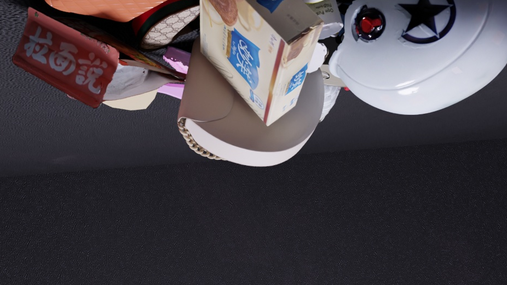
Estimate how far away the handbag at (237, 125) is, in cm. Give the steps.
Edges: (184, 88), (319, 122)
Actual span ≈ 21.0 cm
Span in the image = √((319 - 184)² + (122 - 88)²) = 139 px
Focal length ≈ 500 px
Distance from the camera = focal length × actual span / span in the image = 500 × 21.0 / 139 = 75.5 cm
